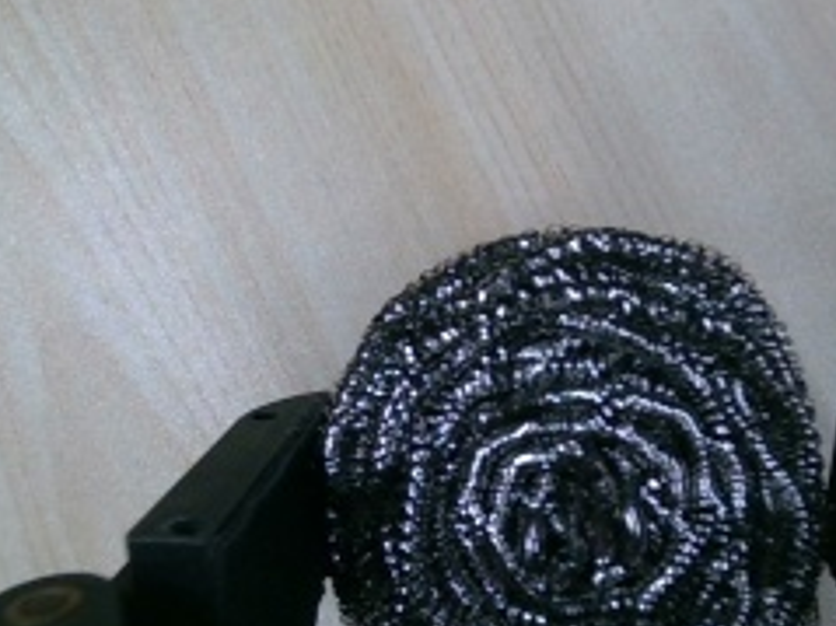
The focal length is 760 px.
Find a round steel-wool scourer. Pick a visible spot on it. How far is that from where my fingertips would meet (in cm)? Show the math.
Where the fingertips would meet: at (565, 442), depth ≈ 11.2 cm
Round steel-wool scourer: at (575, 501), depth ≈ 8.4 cm
Ahead = object depth - fingertip depth = 8.4 - 11.2 = -2.8 cm
Right of the fingertips ≈ -0.1 cm
Down from the fingertips ≈ 0.4 cm
Total distance = √(ahead² + right² + down²) = √((-2.8)² + (-0.1)² + 0.4²) = 2.8 cm
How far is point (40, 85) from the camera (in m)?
0.118
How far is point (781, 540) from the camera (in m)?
0.082
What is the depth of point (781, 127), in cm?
11.5
